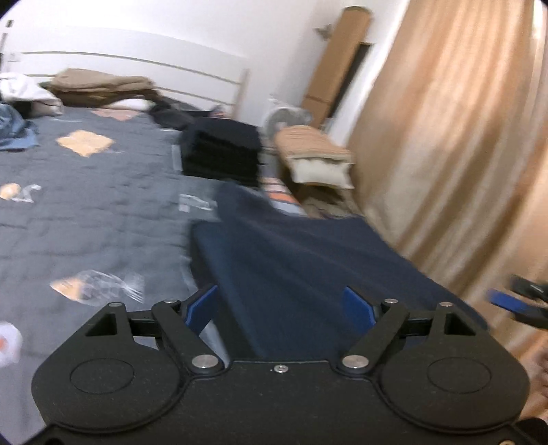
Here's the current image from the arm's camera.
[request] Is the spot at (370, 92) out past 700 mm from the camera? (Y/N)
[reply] Y
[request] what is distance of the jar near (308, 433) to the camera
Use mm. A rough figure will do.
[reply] Not in frame
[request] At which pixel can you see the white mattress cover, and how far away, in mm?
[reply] Not in view
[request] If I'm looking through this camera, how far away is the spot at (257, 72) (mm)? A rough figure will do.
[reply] 1604 mm
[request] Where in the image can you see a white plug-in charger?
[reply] No white plug-in charger in view
